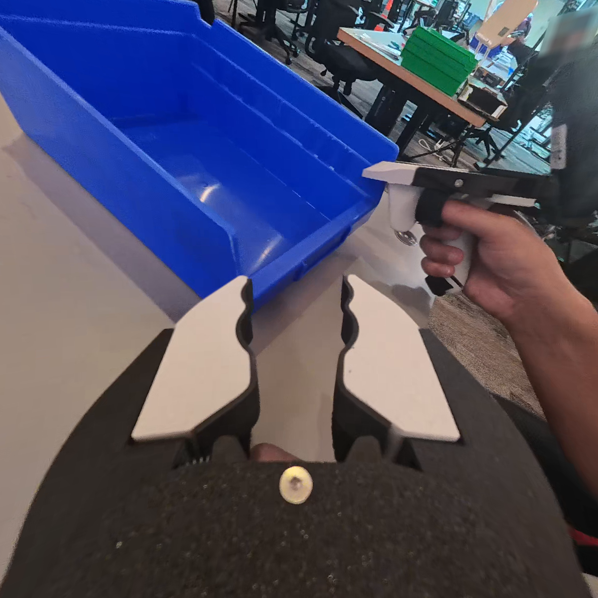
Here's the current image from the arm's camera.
Question: Please determine whether the spot at <86, 254> is closer to the camera than the spot at <285, 25>.
Answer: Yep

Question: How far is the spot at <451, 197> from where the picture was taken?
Answer: 228 mm

Question: Depth estimate for the spot at <480, 149>, please.
Answer: 3447 mm

Question: Which is at a greater distance from the camera, the spot at <160, 31> or the spot at <413, 173>?
Answer: The spot at <160, 31>

Question: Would the spot at <10, 135> be more than 100 mm from the camera in this shot?
Answer: Yep

